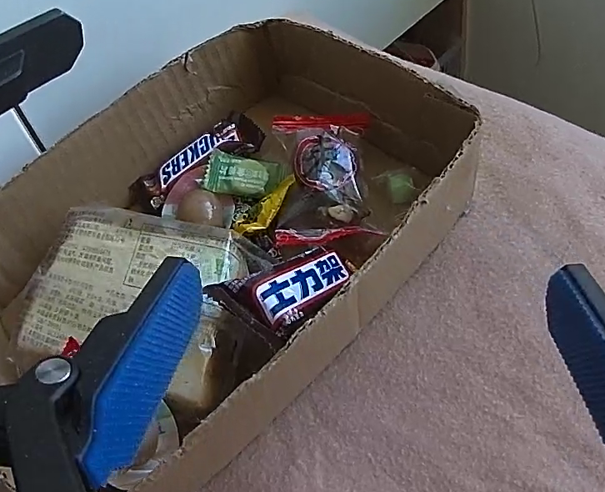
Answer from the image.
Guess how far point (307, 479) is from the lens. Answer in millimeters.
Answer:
About 202 millimeters
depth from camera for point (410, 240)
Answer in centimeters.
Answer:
About 20.7 centimeters
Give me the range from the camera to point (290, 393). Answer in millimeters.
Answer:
About 208 millimeters
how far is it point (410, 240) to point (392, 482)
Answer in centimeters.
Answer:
About 10.3 centimeters
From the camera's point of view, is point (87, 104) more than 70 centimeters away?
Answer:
No
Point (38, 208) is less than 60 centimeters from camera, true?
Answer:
Yes
